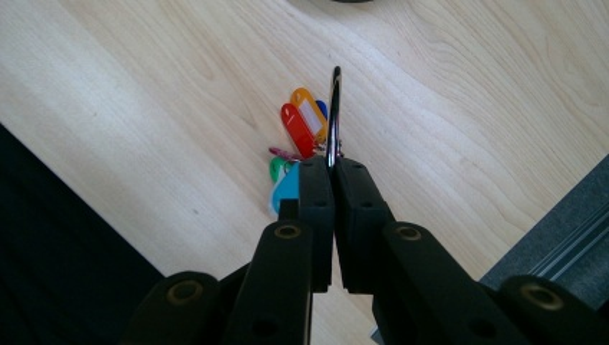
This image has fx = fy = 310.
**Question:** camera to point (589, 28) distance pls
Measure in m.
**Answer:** It's roughly 0.265 metres from the lens.

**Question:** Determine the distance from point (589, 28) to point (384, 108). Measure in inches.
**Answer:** Around 7.6 inches.

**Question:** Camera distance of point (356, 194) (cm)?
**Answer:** Roughly 8.5 centimetres.

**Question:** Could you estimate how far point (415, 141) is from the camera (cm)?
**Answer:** About 25.8 centimetres from the camera.

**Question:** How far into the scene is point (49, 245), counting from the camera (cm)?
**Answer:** 23.9 centimetres from the camera.

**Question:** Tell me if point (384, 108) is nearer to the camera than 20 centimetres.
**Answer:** Nope

